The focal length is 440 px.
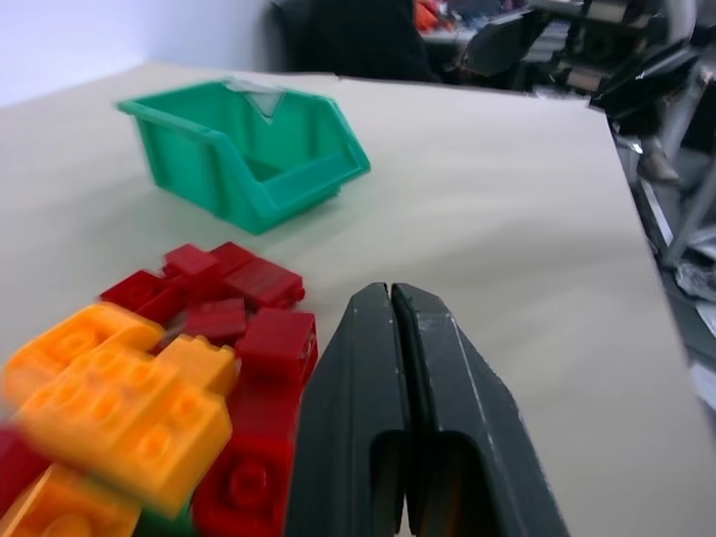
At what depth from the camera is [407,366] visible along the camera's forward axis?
6.9cm

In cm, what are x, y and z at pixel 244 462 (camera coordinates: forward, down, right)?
(15.1, 6.7, -3.9)

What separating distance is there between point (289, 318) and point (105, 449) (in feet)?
0.307

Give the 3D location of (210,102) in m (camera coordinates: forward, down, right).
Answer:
(0.369, -0.142, -0.124)

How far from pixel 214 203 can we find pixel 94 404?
0.689 feet

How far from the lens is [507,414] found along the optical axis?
6.2 centimetres

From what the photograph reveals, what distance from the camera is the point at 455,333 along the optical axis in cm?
7.3

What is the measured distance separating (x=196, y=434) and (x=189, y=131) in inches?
8.76

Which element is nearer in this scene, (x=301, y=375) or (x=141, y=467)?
(x=141, y=467)

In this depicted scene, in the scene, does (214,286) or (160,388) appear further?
(214,286)

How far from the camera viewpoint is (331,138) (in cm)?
36.3

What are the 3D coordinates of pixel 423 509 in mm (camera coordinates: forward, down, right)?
(63, 35, 10)

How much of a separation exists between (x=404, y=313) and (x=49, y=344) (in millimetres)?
162

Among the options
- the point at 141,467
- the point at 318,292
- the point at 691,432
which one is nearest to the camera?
the point at 141,467

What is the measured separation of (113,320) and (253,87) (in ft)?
0.867

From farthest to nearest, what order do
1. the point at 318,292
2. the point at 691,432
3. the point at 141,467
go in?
the point at 318,292 > the point at 691,432 > the point at 141,467

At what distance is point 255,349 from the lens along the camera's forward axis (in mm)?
185

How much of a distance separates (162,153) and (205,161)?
64mm

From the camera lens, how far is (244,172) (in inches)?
11.51

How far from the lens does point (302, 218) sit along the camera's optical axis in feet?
1.098

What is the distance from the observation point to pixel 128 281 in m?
0.230

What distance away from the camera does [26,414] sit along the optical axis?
0.135 meters

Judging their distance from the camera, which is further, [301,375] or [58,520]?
[301,375]
